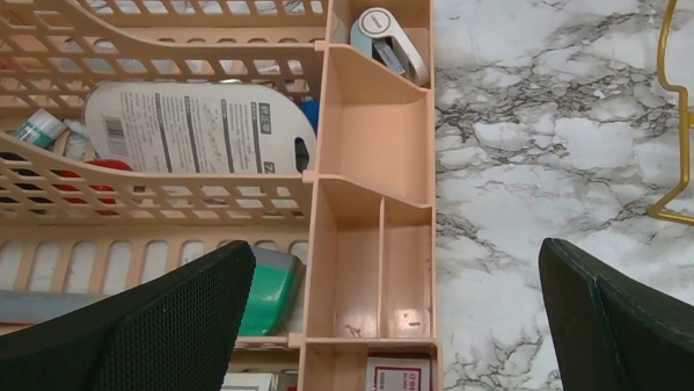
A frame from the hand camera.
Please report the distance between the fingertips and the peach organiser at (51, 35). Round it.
about 26 centimeters
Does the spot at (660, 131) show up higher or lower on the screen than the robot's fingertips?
higher
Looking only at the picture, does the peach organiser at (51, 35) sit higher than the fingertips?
yes
